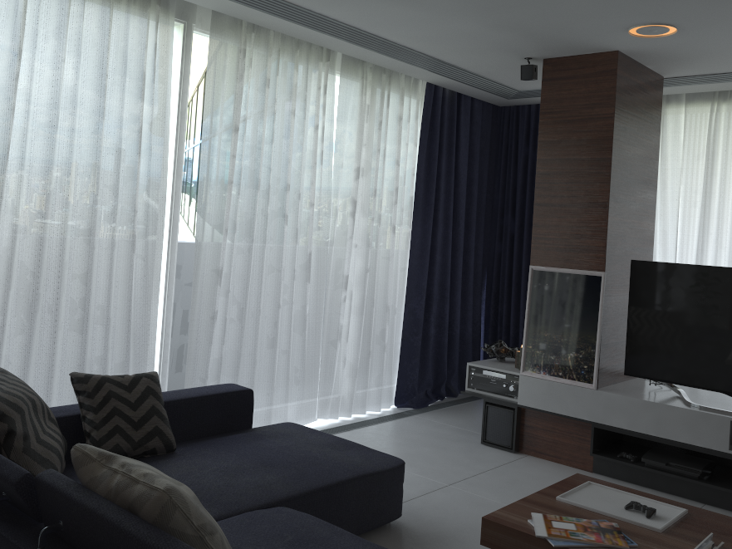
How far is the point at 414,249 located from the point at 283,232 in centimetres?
143

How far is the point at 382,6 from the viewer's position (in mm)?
3803

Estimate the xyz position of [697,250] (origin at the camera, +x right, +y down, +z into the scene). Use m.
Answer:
(2.46, -0.18, 5.50)

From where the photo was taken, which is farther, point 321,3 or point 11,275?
point 321,3

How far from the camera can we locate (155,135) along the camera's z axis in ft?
13.2

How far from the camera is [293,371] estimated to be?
16.2ft

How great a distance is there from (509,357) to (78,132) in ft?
10.5

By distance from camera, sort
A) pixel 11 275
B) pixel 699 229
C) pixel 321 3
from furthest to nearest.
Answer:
pixel 699 229
pixel 321 3
pixel 11 275

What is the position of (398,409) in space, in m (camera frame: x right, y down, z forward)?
(0.25, 1.04, 5.75)

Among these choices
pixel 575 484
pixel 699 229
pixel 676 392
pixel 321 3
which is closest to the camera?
pixel 575 484

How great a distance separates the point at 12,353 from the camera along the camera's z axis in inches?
140

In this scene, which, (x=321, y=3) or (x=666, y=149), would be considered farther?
(x=666, y=149)

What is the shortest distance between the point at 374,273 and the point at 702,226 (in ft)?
8.05

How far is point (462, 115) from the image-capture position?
6.07 meters

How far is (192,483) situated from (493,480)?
6.52ft

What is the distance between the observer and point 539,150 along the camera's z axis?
4728 mm

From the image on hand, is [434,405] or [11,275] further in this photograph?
[434,405]

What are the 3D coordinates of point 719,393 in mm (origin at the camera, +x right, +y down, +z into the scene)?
(2185, 728, 4644)

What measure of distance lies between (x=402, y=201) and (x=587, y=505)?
3.09m

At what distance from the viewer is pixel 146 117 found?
394 centimetres

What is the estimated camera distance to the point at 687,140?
5576mm

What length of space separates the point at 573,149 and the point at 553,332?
45.5 inches

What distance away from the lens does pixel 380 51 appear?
474 cm
